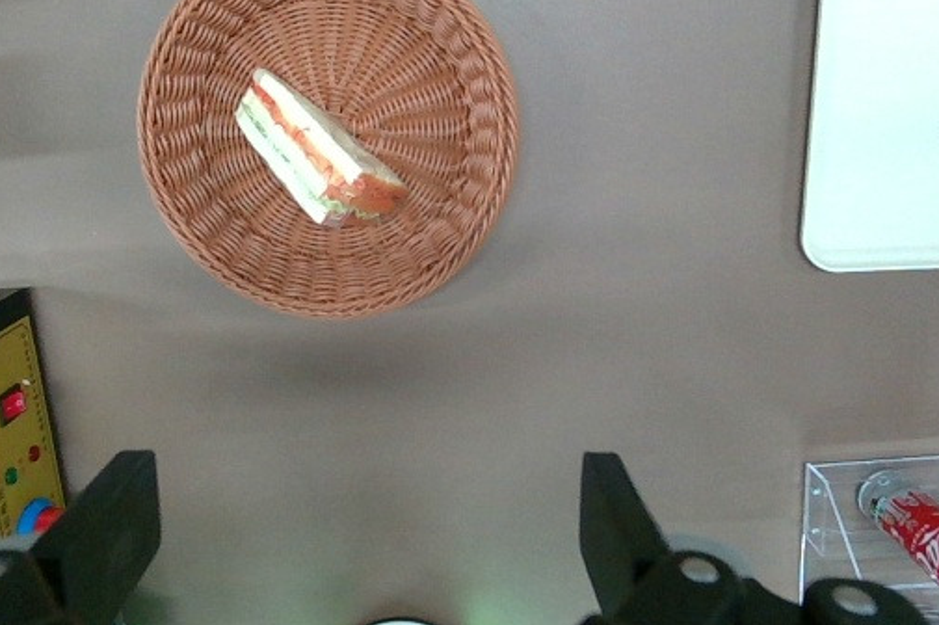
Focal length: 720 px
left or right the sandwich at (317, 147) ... left
